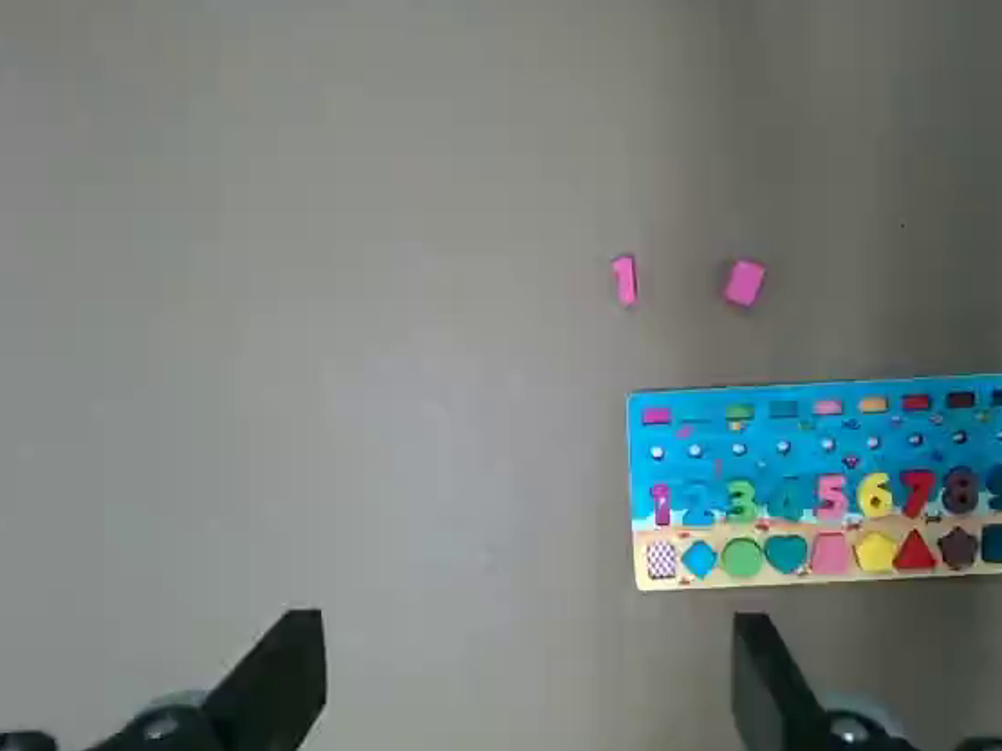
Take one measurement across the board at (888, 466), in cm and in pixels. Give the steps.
Actual size: about 17.8 cm
Edge pixels: (884, 381), (894, 578)
Apparent size = sqrt((894 - 884)^2 + (578 - 381)^2) = 197 px
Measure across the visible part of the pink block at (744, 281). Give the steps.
Actual size: about 3.7 cm
Edge pixels: (737, 304), (751, 262)
Apparent size = sqrt((751 - 737)^2 + (304 - 262)^2) = 44 px
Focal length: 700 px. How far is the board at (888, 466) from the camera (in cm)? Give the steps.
Distance from the camera = focal length * actual size / apparent size = 700 * 17.8 / 197 = 63.2 cm
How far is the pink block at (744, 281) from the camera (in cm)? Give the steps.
Distance from the camera = focal length * actual size / apparent size = 700 * 3.7 / 44 = 58.9 cm
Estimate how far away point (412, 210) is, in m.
0.594
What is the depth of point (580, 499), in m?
0.625
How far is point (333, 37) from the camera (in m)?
0.576
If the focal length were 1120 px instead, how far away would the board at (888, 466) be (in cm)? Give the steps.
Distance from the camera = focal length * actual size / apparent size = 1120 * 17.8 / 197 = 101.2 cm
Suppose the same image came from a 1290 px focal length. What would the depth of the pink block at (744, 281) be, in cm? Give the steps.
Distance from the camera = focal length * actual size / apparent size = 1290 * 3.7 / 44 = 108.5 cm
